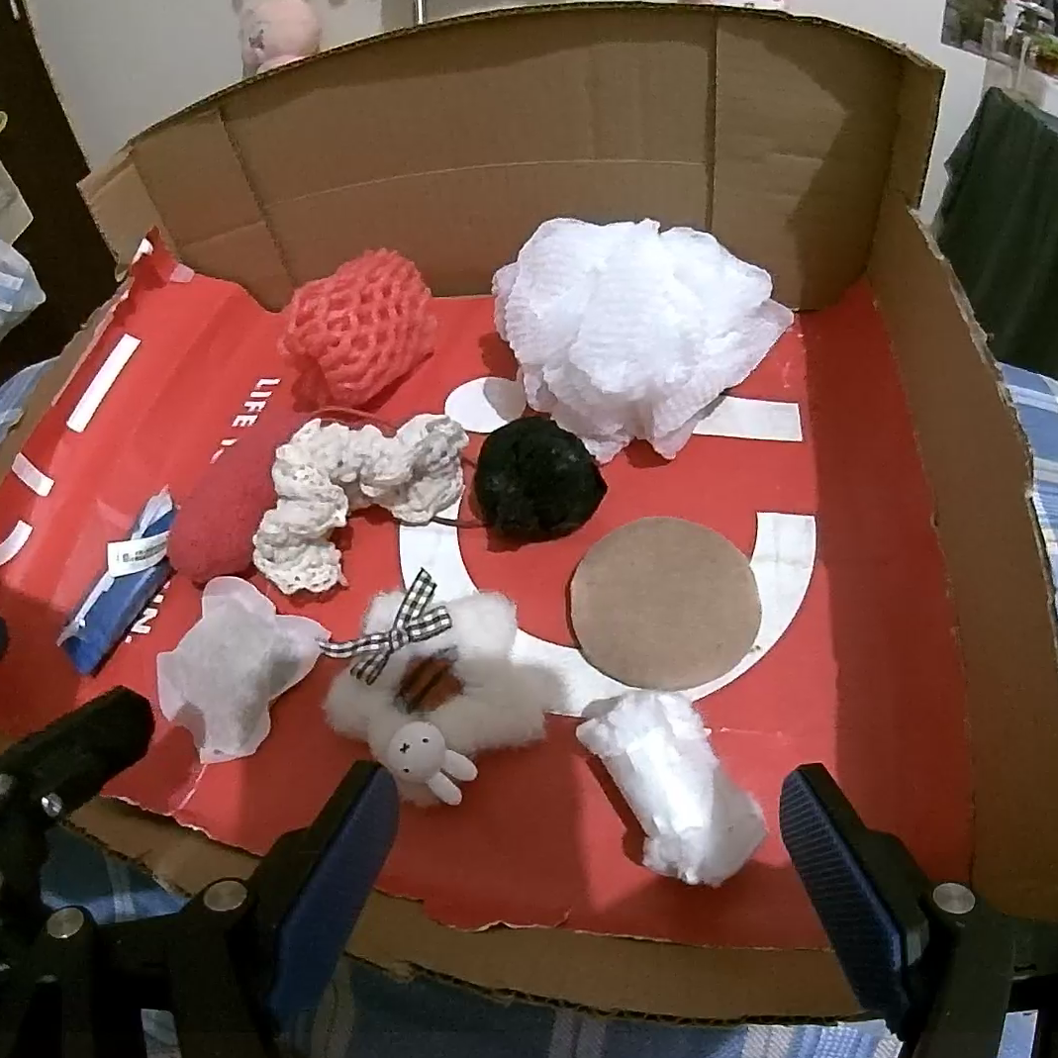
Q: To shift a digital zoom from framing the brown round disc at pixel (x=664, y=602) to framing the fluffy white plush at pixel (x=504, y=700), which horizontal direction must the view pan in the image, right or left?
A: left
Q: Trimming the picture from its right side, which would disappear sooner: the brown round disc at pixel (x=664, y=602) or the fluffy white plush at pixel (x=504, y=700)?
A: the brown round disc
